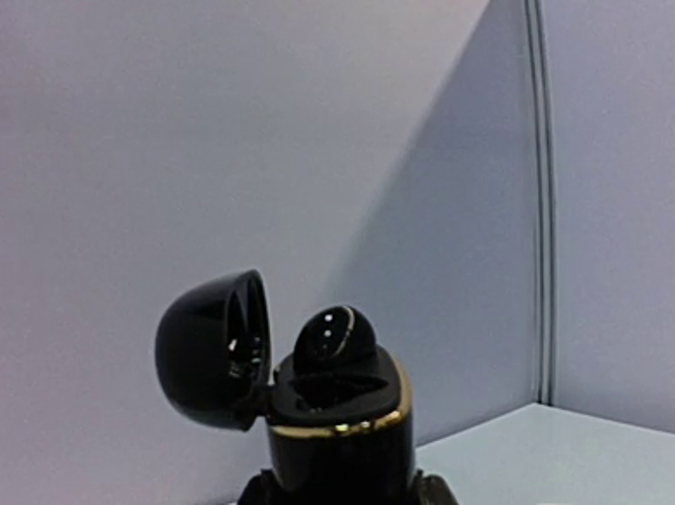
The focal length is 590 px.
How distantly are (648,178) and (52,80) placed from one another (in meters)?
0.906

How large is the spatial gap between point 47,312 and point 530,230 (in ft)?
2.739

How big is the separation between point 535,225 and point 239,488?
707 mm

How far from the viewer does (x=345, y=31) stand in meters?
0.806

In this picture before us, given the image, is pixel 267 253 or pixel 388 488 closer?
pixel 388 488

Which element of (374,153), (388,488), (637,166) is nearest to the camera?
(388,488)

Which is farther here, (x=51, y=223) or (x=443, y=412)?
(x=443, y=412)

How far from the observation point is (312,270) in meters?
0.790

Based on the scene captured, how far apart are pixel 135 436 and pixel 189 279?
20.2 cm

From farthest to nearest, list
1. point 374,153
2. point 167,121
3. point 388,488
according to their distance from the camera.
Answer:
1. point 374,153
2. point 167,121
3. point 388,488

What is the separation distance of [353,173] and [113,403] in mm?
444

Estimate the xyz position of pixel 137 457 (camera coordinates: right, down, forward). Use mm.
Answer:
(-239, 250, 657)

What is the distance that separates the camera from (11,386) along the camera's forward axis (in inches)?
22.48

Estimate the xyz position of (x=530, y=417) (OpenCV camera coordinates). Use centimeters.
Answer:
(34.0, 29.8, 98.6)

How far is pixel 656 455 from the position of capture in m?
0.759

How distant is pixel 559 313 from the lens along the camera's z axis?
1.079 meters

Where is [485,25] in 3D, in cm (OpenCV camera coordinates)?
(26.7, -40.6, 98.2)

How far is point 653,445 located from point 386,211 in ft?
1.829

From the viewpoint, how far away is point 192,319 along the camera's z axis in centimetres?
8.8

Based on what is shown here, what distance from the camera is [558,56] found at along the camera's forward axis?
1.031 m

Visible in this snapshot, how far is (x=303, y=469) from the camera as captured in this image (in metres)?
0.082

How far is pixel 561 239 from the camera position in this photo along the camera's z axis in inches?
41.93
